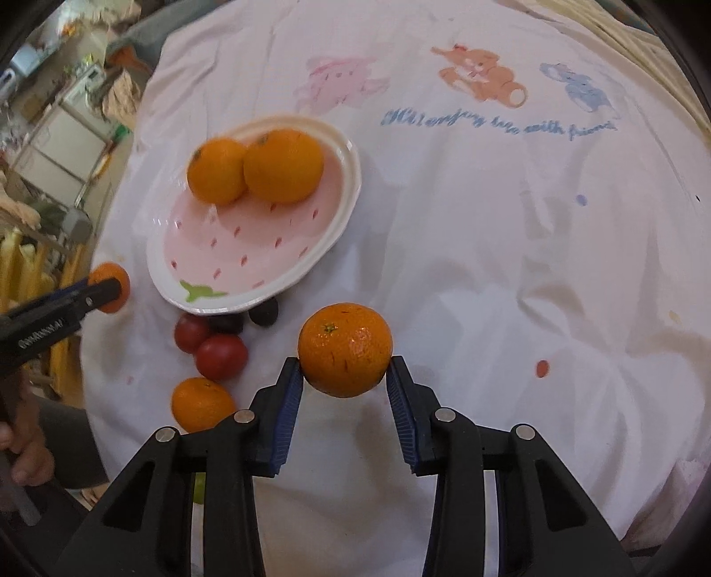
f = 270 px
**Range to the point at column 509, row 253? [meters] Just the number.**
0.159

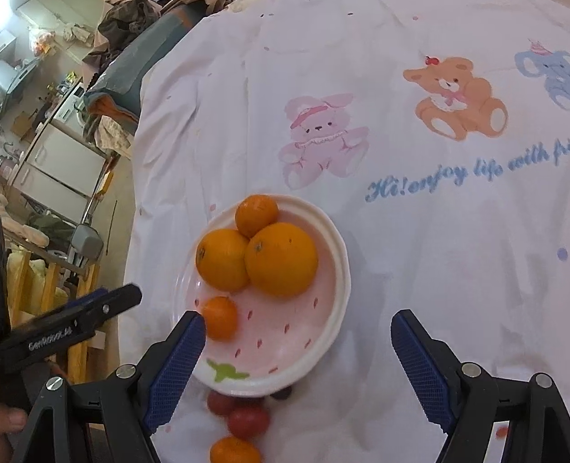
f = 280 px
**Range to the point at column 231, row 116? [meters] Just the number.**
0.409

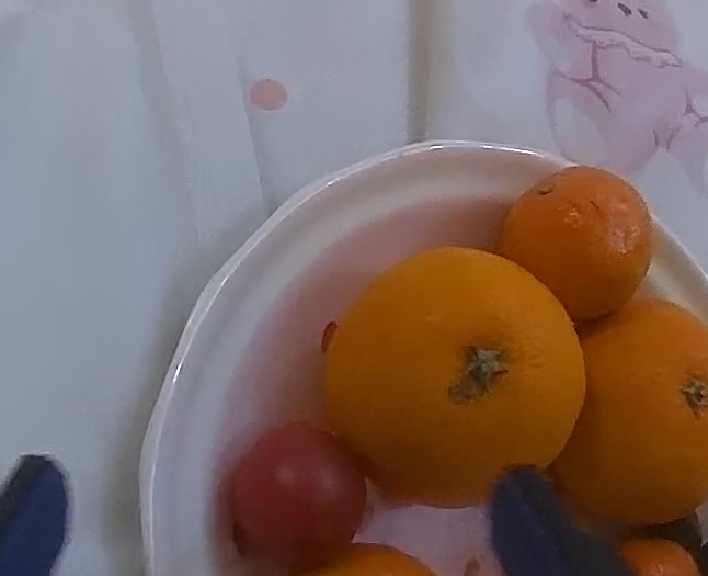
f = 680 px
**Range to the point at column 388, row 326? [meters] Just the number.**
0.146

